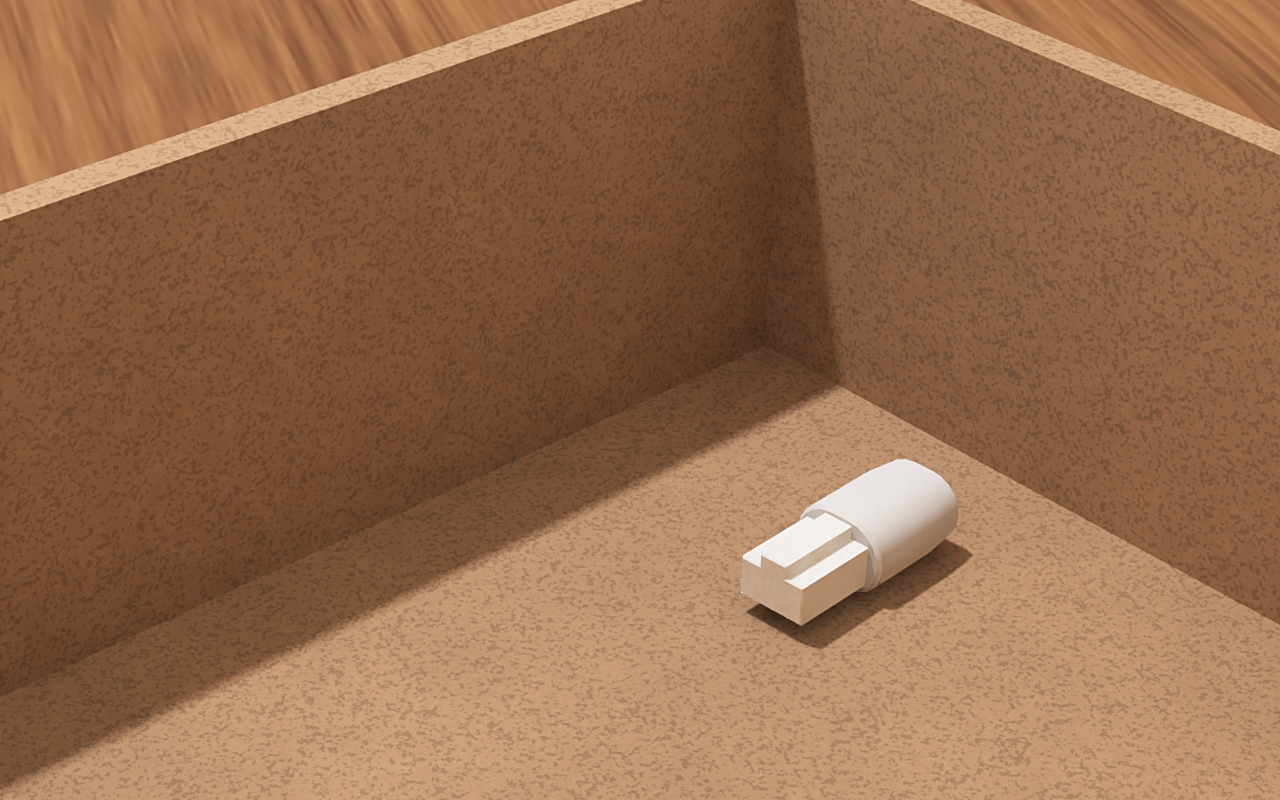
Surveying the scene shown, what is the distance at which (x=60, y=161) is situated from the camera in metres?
0.539

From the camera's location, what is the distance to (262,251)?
1.280ft

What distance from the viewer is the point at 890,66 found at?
0.434 meters

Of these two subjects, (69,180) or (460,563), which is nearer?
(69,180)

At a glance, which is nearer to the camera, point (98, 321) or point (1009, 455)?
point (98, 321)

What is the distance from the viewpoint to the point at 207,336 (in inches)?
15.33

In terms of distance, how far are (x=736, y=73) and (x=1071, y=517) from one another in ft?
0.287

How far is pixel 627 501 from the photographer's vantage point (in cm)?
43.7

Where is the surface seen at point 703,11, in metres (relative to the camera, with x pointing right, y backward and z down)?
(0.010, -0.434, -0.060)

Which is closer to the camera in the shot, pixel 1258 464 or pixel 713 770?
pixel 713 770

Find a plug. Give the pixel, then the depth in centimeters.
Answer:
(851, 540), 41.2 centimeters

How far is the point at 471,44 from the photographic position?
1.337 feet

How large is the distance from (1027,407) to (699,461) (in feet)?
0.172

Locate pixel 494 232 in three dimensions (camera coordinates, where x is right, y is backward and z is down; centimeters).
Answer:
(-2.2, -42.1, -2.5)

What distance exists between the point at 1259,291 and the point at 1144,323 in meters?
0.023

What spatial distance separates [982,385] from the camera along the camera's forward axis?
443 millimetres

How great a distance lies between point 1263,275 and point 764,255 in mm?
101

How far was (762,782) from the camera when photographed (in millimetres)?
379
